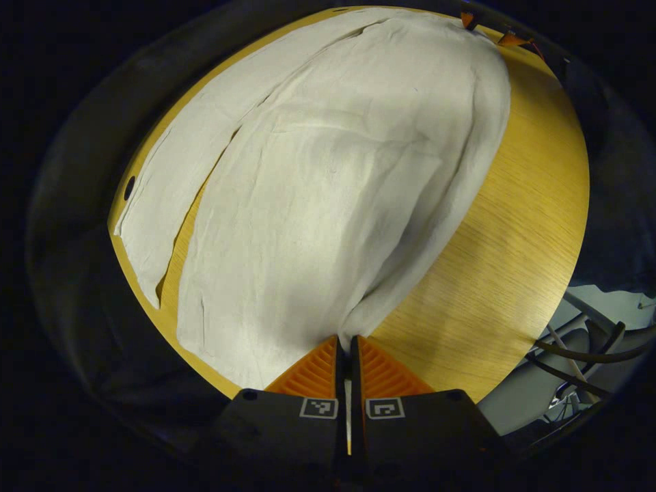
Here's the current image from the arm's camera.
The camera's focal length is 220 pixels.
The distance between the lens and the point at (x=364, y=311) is 132 mm.
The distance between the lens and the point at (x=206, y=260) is 177 mm.
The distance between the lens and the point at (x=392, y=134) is 131 mm.
